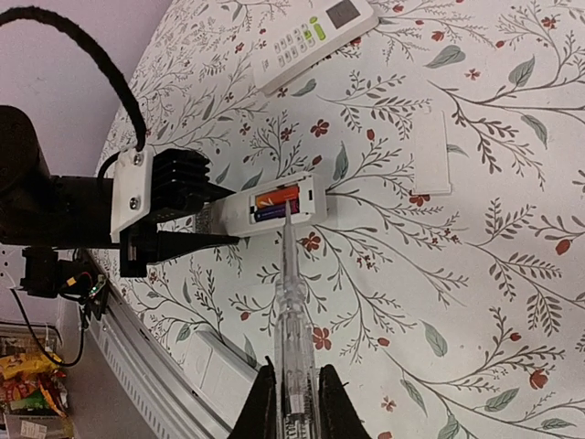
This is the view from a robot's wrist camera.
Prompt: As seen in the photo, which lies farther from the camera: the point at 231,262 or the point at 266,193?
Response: the point at 231,262

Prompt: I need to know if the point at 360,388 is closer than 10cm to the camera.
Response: no

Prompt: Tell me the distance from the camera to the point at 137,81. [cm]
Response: about 56.0cm

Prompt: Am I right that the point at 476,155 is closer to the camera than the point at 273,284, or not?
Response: yes

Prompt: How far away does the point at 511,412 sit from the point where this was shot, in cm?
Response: about 13.1cm

